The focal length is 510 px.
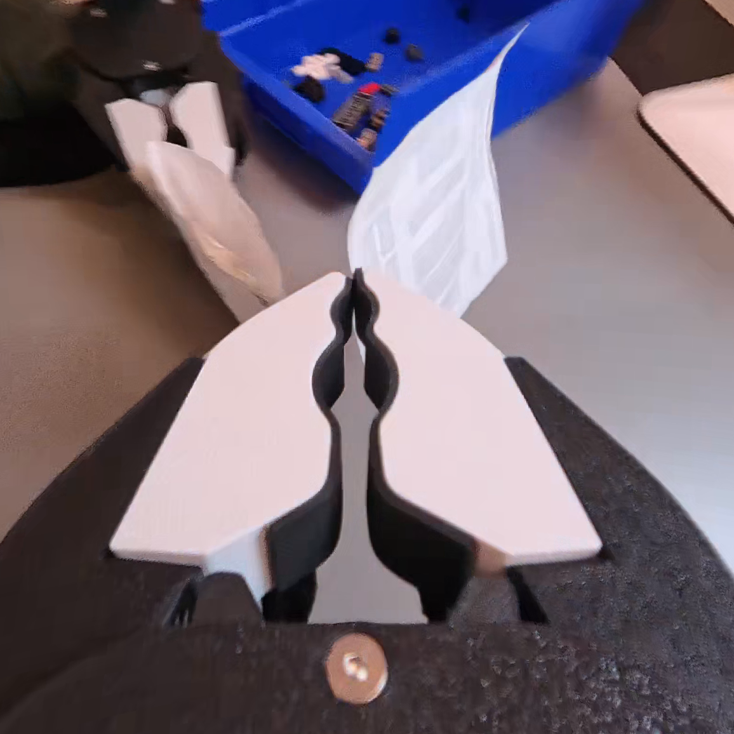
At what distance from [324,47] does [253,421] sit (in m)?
0.47

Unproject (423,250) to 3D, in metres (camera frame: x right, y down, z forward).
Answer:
(0.017, -0.036, 0.153)

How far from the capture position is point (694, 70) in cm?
43.4

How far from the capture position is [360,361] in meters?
0.31

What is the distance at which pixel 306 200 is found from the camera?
1.202ft

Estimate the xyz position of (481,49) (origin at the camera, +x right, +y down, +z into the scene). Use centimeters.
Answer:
(6.6, -18.7, 28.1)

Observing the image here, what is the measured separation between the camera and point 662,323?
12.65 inches

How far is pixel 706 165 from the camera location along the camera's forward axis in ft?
1.24

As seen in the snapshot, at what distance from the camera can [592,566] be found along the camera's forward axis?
6.6cm

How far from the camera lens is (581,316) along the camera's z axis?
12.72 inches

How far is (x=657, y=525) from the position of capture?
2.78 inches

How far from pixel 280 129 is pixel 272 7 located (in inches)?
4.70

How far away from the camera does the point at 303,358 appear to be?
9.6cm

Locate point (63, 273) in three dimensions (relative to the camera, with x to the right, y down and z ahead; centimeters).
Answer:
(-20.6, -6.5, 33.6)
